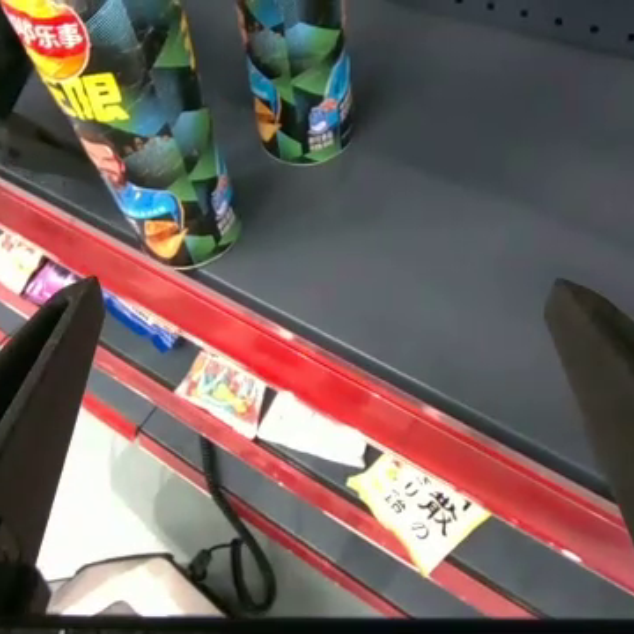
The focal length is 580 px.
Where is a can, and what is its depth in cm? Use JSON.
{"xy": [110, 50], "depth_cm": 22.2}
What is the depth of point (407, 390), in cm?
30.3
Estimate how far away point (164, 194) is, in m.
0.29
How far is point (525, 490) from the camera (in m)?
0.28
